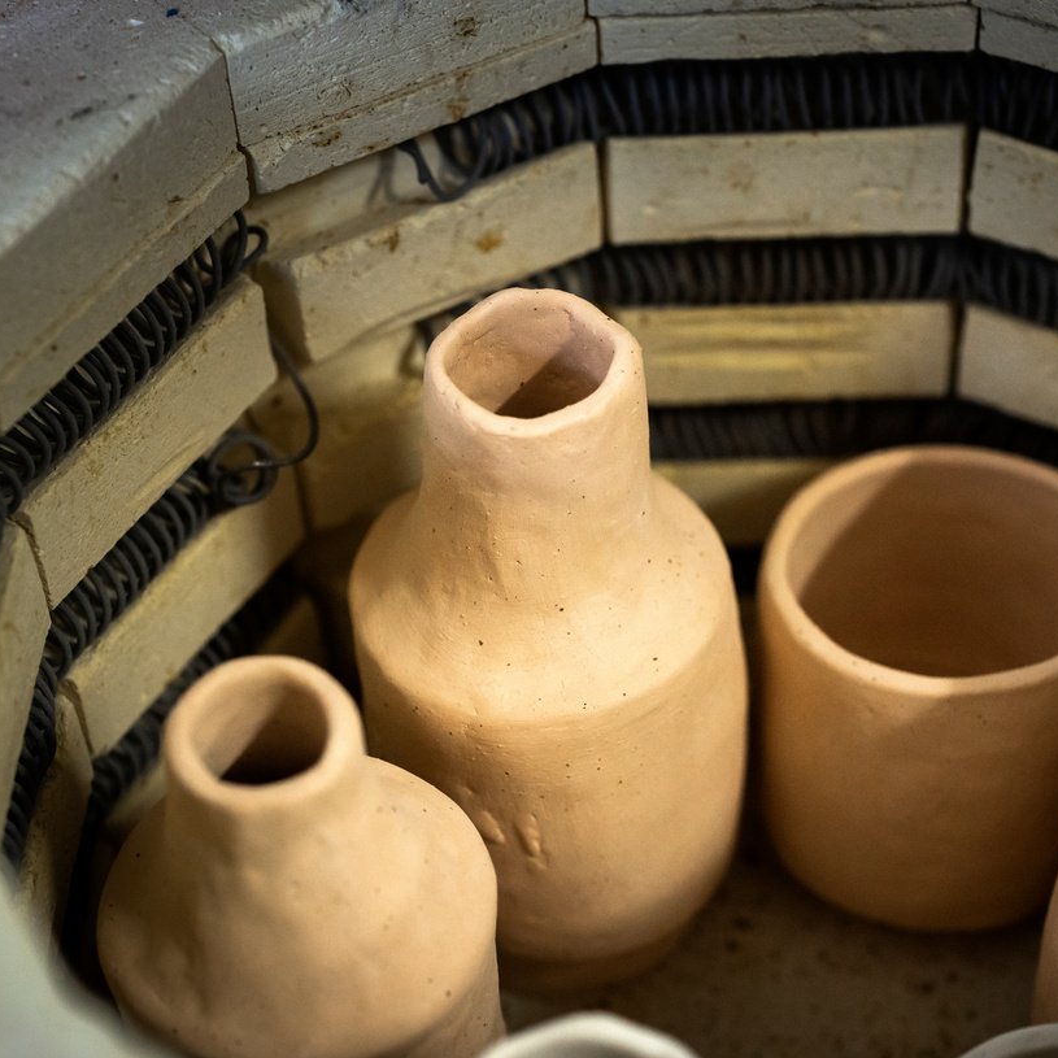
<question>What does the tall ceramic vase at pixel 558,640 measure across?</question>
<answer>Somewhere near 10.3 cm.</answer>
